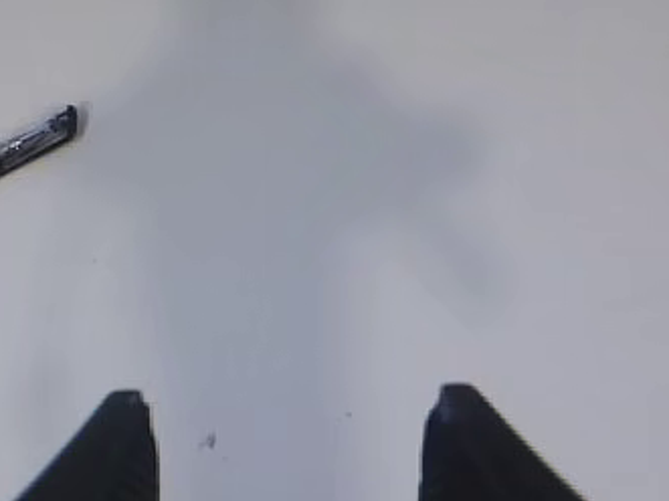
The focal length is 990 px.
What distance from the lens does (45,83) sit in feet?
1.378

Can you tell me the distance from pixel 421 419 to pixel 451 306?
4.6cm

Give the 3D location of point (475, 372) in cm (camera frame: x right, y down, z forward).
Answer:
(5.5, 4.7, 39.2)

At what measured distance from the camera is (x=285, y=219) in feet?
1.328

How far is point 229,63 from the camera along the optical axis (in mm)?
414

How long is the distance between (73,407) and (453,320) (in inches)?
6.23

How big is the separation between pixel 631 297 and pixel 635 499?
75 millimetres

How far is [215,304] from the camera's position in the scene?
0.404 m

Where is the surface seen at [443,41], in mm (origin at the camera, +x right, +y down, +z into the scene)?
(45, -86, 406)

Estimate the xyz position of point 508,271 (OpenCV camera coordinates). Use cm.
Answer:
(6.8, 0.8, 39.4)

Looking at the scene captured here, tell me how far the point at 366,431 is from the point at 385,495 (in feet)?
0.083

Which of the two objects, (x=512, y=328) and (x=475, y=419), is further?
(x=512, y=328)

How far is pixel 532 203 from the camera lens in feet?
1.299

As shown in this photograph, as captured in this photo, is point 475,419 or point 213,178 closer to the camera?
point 475,419

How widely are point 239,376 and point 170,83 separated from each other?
0.414ft

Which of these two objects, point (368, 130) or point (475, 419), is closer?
point (475, 419)

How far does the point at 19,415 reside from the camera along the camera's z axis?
407 mm

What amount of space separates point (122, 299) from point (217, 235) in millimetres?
48

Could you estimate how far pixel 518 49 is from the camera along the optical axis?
0.403 m

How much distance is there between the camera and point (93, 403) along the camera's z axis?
405 mm

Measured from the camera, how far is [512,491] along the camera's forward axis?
9.3cm
